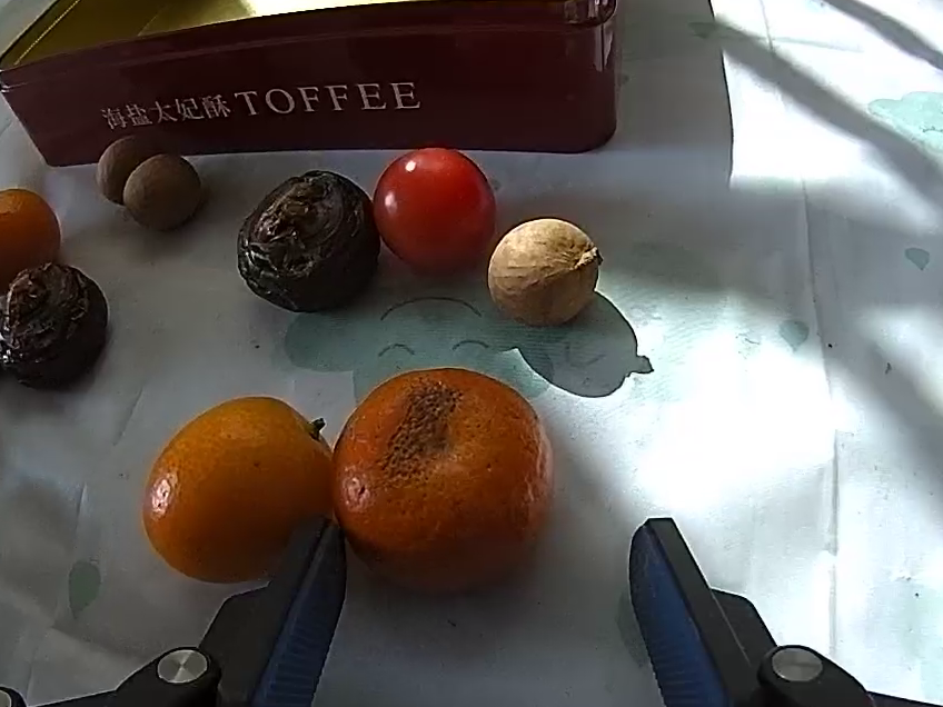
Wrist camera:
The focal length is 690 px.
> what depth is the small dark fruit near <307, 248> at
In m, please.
0.159 meters
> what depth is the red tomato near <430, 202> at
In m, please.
0.158 meters
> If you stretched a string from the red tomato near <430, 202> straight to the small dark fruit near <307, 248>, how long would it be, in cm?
3.2 centimeters
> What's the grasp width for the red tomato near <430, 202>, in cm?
2.9 centimeters
